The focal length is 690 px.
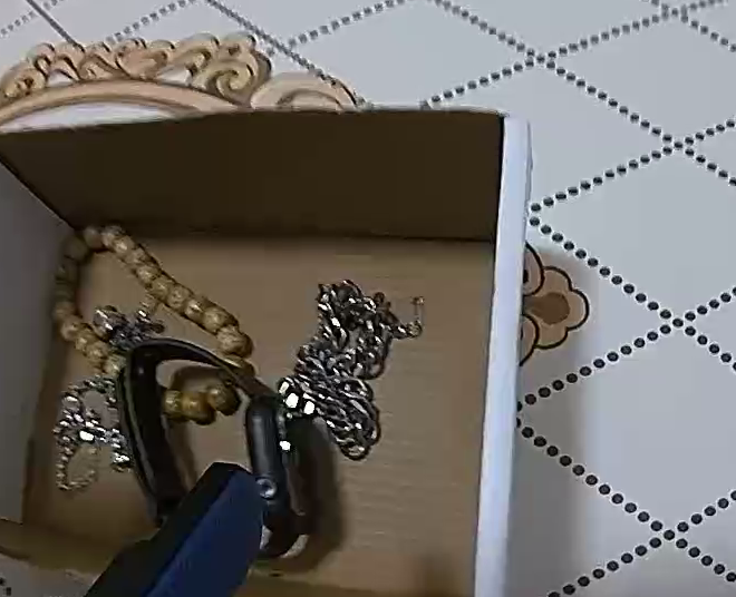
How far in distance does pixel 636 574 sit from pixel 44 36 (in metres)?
0.359

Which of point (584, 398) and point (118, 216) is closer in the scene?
point (584, 398)

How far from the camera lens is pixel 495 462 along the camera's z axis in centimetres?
13.3

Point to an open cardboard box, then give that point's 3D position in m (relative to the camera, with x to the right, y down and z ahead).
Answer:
[501,365], at (0.027, 0.014, 0.140)

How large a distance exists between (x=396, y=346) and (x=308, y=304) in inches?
1.33

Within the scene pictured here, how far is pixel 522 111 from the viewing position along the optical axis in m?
0.243

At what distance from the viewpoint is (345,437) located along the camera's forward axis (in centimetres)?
21.2

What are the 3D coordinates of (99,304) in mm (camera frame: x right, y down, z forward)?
(-102, 3, 246)

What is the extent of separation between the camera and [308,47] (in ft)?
0.897

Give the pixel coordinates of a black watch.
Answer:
[155,427]

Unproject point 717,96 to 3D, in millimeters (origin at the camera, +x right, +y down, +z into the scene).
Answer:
(130, -78, 230)

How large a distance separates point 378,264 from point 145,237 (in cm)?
9.1

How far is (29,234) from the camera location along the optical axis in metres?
0.233

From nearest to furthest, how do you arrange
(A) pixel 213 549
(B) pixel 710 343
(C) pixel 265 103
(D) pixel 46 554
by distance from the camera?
(A) pixel 213 549 → (D) pixel 46 554 → (B) pixel 710 343 → (C) pixel 265 103

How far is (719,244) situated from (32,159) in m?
0.236

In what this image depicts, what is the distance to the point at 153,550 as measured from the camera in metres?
0.087

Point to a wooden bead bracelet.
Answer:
[161, 276]

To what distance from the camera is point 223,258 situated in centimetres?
24.2

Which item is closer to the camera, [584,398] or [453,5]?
[584,398]

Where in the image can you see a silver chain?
[345, 360]

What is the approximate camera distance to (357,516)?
0.670 feet
